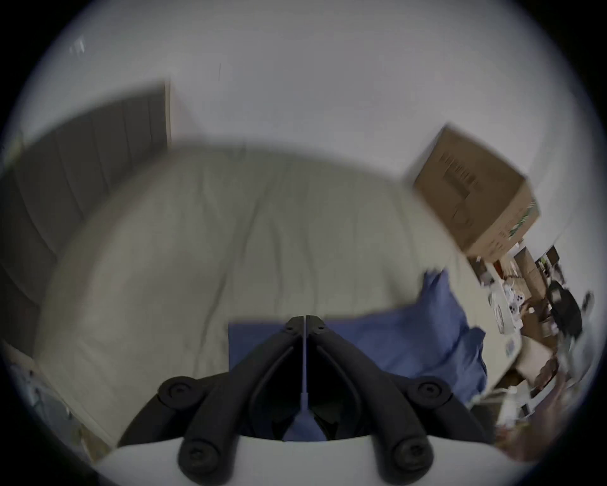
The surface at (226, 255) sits 0.338 m from the camera.
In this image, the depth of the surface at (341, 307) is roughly 0.322 m.
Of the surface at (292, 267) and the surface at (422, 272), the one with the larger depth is the surface at (422, 272).
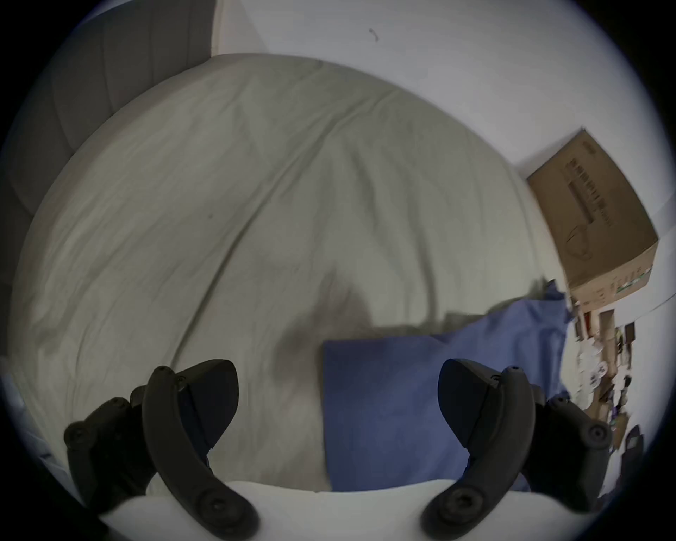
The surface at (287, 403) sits 0.106 m from the camera.
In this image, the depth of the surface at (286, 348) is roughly 0.119 m.
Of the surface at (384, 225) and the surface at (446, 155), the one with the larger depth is the surface at (446, 155).
